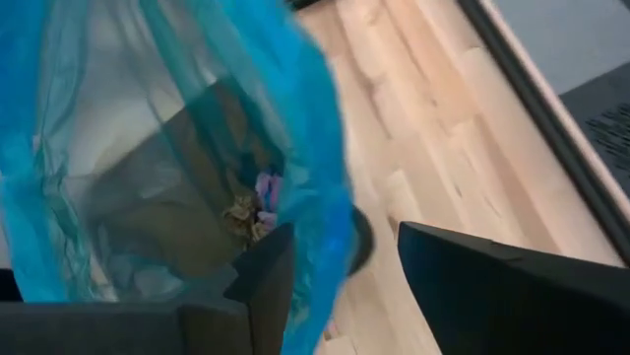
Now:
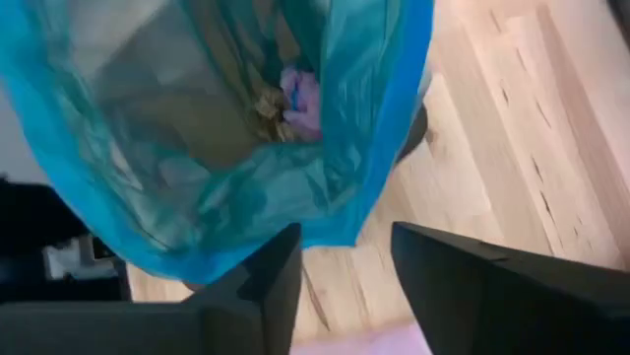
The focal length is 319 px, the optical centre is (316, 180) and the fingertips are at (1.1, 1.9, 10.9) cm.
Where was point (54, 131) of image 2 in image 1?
[39, 257]
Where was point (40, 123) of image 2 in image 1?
[28, 252]
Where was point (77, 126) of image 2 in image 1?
[61, 249]
